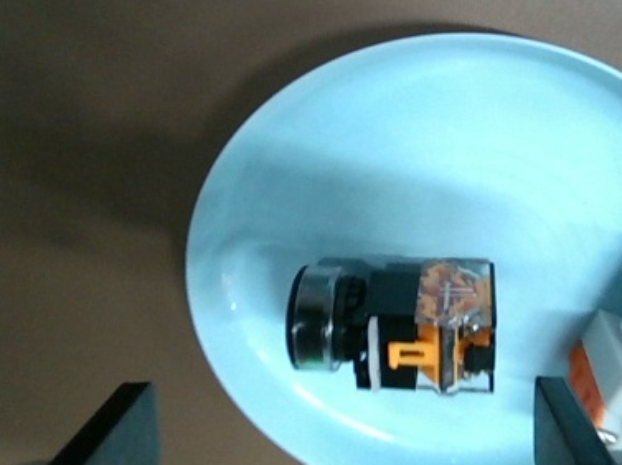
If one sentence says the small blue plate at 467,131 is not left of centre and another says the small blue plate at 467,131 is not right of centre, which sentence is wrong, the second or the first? The second.
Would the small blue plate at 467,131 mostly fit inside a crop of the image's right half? Yes.
